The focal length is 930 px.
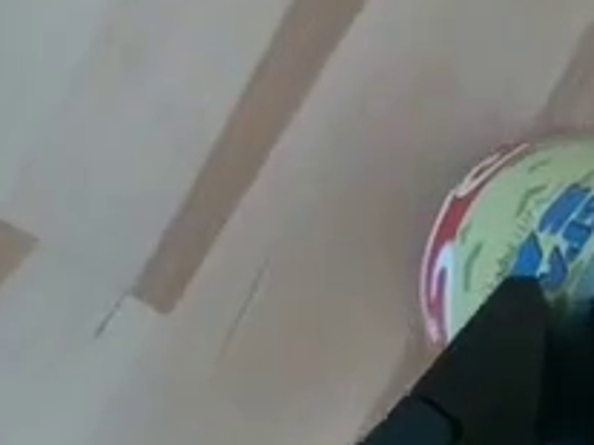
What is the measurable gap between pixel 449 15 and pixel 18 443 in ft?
0.361

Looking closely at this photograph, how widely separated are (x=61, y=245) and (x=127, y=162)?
0.060ft

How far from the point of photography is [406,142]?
179 mm

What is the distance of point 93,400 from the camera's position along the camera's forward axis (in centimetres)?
17.6

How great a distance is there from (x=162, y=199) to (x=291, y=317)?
0.032m

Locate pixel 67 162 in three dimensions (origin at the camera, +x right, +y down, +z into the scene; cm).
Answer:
(-3.9, -1.1, 17.4)

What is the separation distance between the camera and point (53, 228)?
175 millimetres

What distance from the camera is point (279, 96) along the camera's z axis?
0.177 meters

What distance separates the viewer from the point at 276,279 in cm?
17.8

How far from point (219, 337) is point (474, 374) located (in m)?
0.105

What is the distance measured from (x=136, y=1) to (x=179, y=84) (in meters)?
0.017

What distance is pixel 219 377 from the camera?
0.178 m

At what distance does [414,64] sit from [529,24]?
25 mm

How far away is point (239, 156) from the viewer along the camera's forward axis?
177mm

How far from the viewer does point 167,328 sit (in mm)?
177

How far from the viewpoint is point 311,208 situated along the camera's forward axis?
17.8 cm

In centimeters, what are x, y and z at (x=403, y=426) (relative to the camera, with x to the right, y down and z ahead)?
(0.8, 1.5, 6.8)

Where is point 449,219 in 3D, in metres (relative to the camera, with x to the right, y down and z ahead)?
(0.027, 0.000, 0.162)
